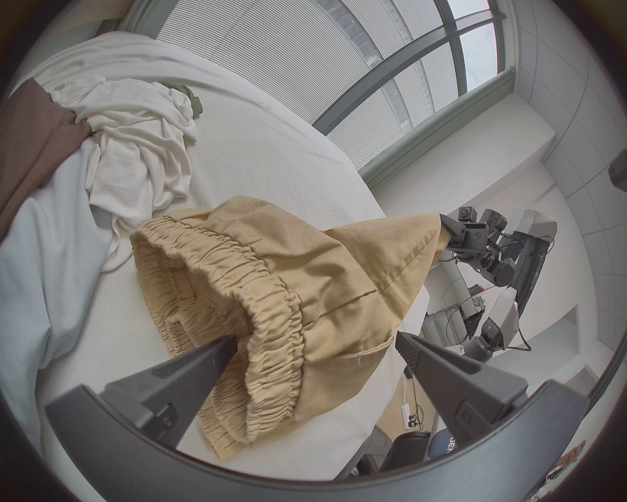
| the point at (423, 310) depth from viewpoint | 72cm |
| camera range gap the point at (175, 158) over the point at (179, 313) | 4cm |
| the point at (219, 110) range from camera | 30cm |
| the point at (348, 283) vs the point at (398, 374) farther | The point at (398, 374) |
| measured depth of the point at (361, 285) | 10cm |
| dist the point at (398, 374) to the point at (361, 285) | 35cm |
| est. distance the point at (348, 283) to the point at (179, 313) | 12cm |
